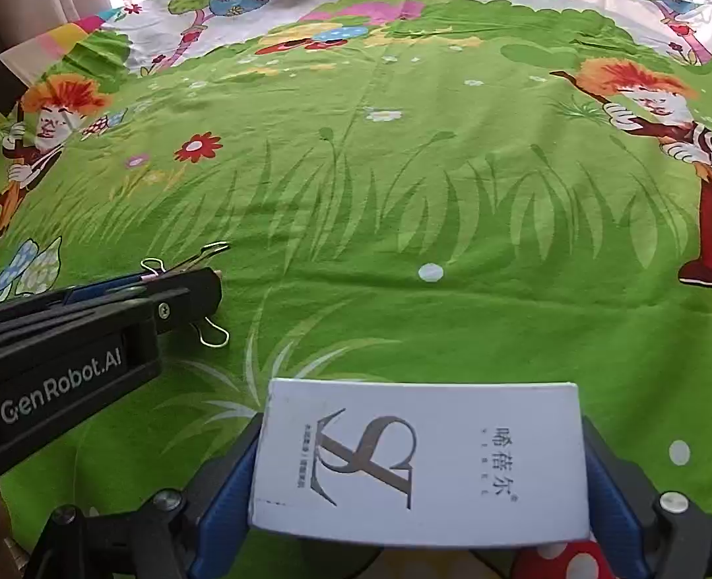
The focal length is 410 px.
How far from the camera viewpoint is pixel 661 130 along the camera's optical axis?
0.658 ft

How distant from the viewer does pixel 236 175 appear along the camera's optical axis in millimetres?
222

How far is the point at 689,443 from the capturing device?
0.330 feet

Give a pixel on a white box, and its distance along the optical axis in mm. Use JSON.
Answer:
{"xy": [422, 463], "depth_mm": 87}

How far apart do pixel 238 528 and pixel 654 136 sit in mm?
294

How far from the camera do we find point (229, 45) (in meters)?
0.383

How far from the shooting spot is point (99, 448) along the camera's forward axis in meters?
0.141

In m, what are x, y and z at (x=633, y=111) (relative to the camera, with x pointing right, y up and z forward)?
(0.188, 0.130, 0.217)

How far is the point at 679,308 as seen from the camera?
130 millimetres

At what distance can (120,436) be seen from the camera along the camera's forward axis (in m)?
0.143

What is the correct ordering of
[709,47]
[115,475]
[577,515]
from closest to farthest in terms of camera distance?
[577,515] < [115,475] < [709,47]

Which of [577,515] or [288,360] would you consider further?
[288,360]

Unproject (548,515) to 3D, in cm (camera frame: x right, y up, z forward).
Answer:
(4.2, -5.1, 7.4)

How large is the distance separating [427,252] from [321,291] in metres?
0.047

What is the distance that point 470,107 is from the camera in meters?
0.229

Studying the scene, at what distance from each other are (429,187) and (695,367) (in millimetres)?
146

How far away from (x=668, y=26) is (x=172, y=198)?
1.699 ft

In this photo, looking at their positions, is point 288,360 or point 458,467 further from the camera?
point 288,360
